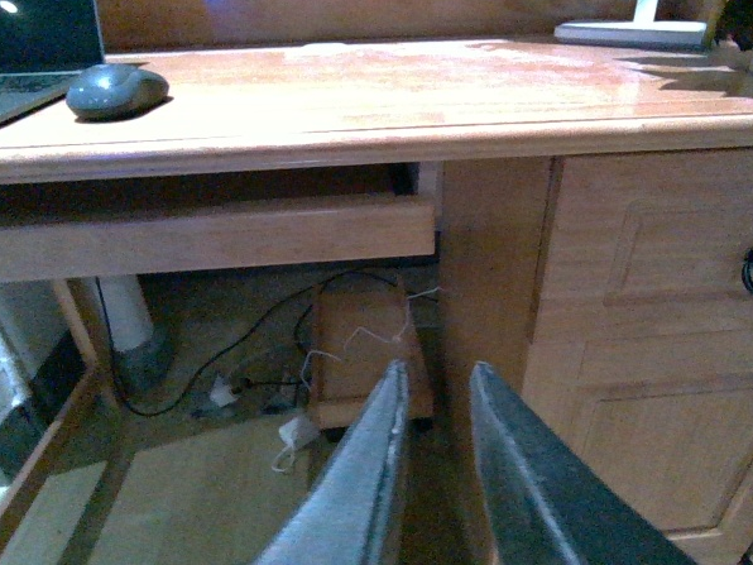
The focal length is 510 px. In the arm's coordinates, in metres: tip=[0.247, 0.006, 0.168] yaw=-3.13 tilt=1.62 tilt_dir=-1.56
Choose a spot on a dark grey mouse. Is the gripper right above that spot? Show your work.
Dark grey mouse: pixel (108, 91)
Spot straight below the gripper: (432, 490)
Error right in the picture ≈ -0.232 m
Error up in the picture ≈ 0.330 m
Picture right, in the arm's axes = (cos(yaw), sin(yaw)) = (cos(-3.13), sin(-3.13)) = (-1.000, -0.012)
Picture up, in the arm's axes = (-sin(yaw), cos(yaw)) = (0.012, -1.000)
Move = error right × picture right + error up × picture up = -0.232 × (-1.000, -0.012) + 0.330 × (0.012, -1.000) = (0.236, -0.327) m
Goal = tip + move = (0.247, 0.006) + (0.236, -0.327) = (0.483, -0.321) m
Length of the move = √(0.236² + (-0.327)²) = 0.403 m
Lined up (within 0.02 m)? 0.403 ≥ 0.02, so no
